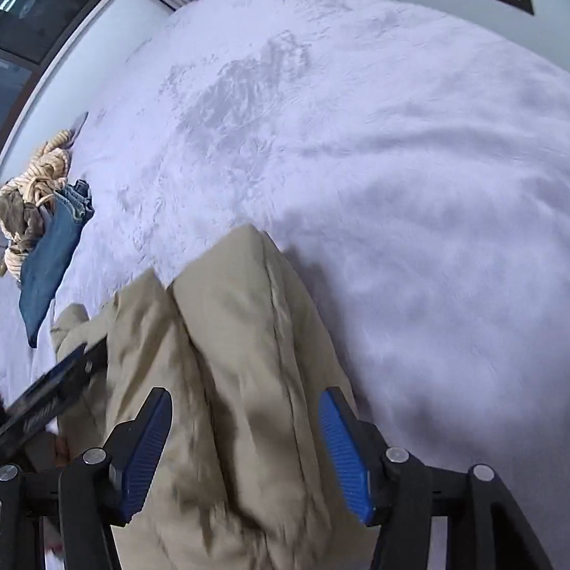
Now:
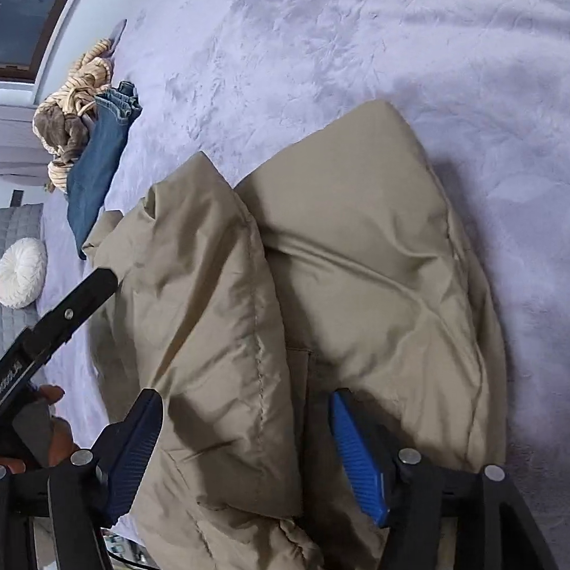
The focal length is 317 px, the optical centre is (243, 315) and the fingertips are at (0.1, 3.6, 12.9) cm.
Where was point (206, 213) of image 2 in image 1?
[148, 309]
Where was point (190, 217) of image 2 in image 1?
[138, 311]
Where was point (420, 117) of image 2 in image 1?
[300, 238]
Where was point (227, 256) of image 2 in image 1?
[163, 337]
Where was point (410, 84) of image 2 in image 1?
[295, 213]
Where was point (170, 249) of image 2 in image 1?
[126, 332]
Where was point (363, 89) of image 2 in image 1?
[263, 219]
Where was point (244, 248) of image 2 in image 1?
[175, 333]
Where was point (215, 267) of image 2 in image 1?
[154, 345]
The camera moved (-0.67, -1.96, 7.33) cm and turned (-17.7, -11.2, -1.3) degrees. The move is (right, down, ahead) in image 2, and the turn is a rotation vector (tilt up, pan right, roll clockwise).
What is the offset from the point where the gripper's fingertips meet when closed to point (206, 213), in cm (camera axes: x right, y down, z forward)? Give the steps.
Same point in image 1: (148, 309)
Lens distortion: small
With the camera's turn undone = (148, 309) rotated by (17.7, 11.2, 1.3) degrees = (211, 208)
Parallax in x = 211 - 206 = 5 px, too small to triangulate
Depth ≈ 13.9 cm
Right of the camera ≈ -1.7 cm
Down from the camera ≈ -4.7 cm
From the fingertips = (right, down, depth) - fingertips = (-1.7, -4.7, 13.9) - (0.1, 3.6, 12.9) = (-1.8, -8.3, 1.0) cm
Would the fingertips close on that exact spot? no
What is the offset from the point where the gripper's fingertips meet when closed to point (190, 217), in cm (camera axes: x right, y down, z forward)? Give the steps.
Same point in image 1: (138, 311)
Lens distortion: too large to triangulate
Depth ≈ 13.8 cm
Right of the camera ≈ -2.4 cm
Down from the camera ≈ -4.5 cm
From the fingertips = (right, down, depth) - fingertips = (-2.4, -4.5, 13.8) - (0.1, 3.6, 12.9) = (-2.5, -8.1, 0.9) cm
Would the fingertips close on that exact spot? no
